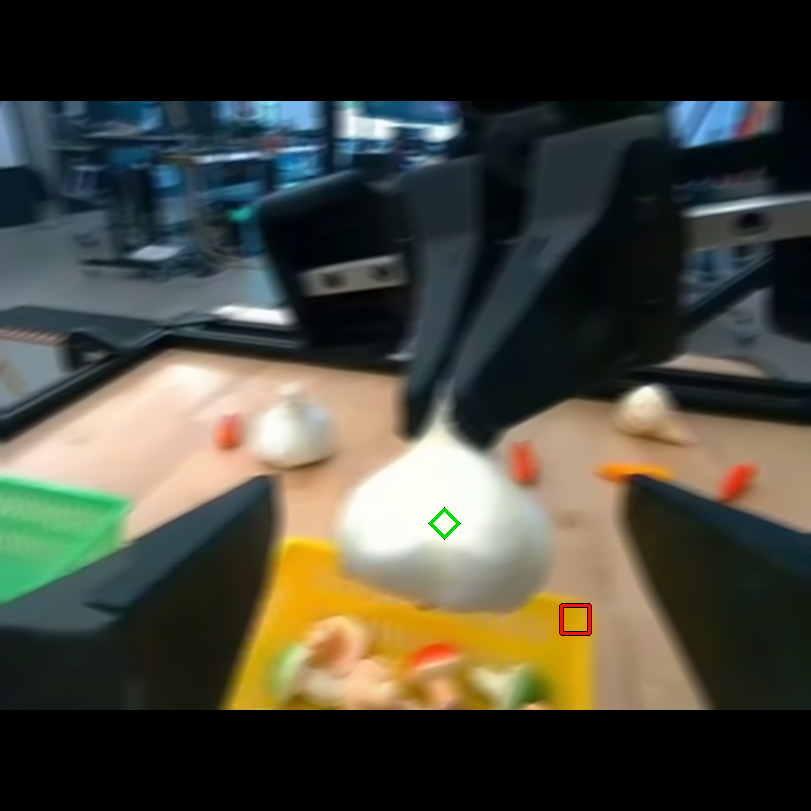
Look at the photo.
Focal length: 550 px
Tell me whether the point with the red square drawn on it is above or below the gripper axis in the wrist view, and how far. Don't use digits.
eleven centimetres down
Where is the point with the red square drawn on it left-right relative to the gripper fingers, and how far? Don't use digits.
seven centimetres right
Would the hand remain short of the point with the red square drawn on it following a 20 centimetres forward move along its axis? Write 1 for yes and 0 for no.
0
